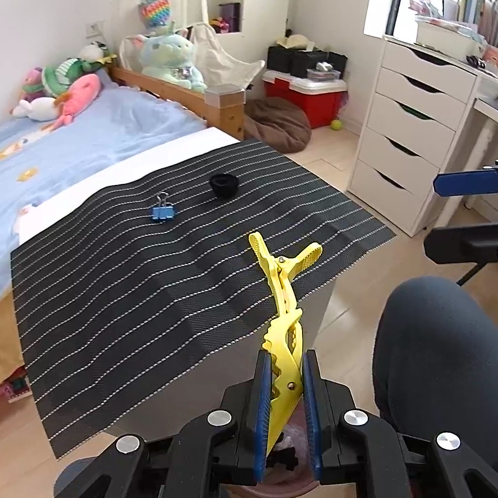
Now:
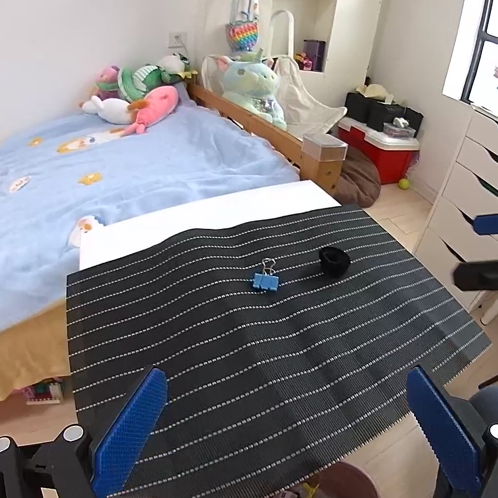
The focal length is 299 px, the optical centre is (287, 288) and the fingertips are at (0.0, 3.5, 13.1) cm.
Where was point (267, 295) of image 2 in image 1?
[165, 224]
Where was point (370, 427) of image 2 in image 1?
[258, 315]
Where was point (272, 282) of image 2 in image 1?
[168, 211]
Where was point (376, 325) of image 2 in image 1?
[265, 230]
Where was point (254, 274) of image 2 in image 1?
[153, 208]
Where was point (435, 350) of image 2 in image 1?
[327, 244]
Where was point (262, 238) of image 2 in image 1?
[163, 181]
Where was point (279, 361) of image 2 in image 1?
[172, 270]
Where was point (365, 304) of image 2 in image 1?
[254, 215]
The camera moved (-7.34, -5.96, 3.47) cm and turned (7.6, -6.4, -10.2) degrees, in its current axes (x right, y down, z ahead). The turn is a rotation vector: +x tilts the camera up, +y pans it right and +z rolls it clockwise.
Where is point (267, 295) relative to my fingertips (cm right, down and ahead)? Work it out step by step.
Same point in image 1: (165, 224)
Lens distortion: too large to triangulate
Depth by eye ≈ 31.0 cm
Right of the camera = (x - centre x) × depth / focal length = (267 - 287) × 31.0 / 299 = -2.1 cm
Down from the camera = (y - centre y) × depth / focal length = (295 - 288) × 31.0 / 299 = 0.7 cm
Offset = (right, down, depth) - fingertips = (-2.1, 0.7, 31.0) - (0.0, 3.5, 13.1) = (-2.1, -2.8, 17.9) cm
Would the fingertips close on that exact spot? no
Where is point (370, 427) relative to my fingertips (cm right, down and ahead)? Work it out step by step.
Same point in image 1: (258, 315)
Lens distortion: too large to triangulate
Depth by eye ≈ 22.4 cm
Right of the camera ≈ 7.0 cm
Down from the camera ≈ 11.6 cm
Offset = (right, down, depth) - fingertips = (7.0, 11.6, 22.4) - (0.0, 3.5, 13.1) = (7.0, 8.1, 9.3) cm
Would the fingertips close on that exact spot? no
